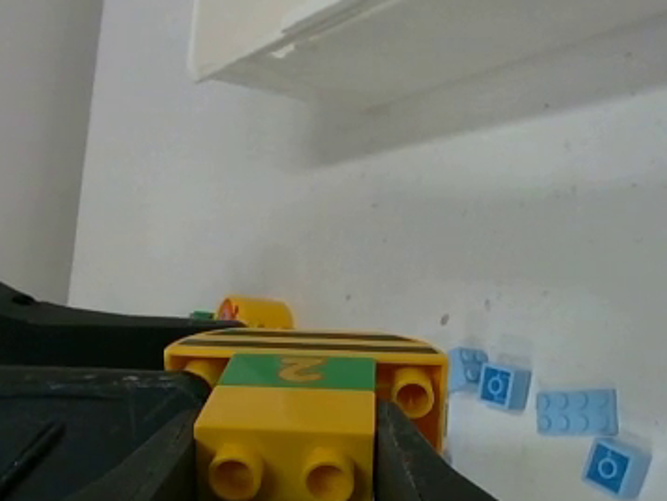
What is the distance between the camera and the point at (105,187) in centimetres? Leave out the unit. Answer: 70.0
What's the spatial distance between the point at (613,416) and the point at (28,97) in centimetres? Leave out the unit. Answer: 73.2
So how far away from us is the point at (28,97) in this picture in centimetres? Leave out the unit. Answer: 80.4
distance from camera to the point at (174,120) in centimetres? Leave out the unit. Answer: 59.2
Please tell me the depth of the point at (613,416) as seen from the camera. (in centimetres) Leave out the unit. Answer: 25.2
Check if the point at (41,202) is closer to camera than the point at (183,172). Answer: No.
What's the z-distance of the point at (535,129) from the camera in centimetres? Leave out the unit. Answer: 30.3
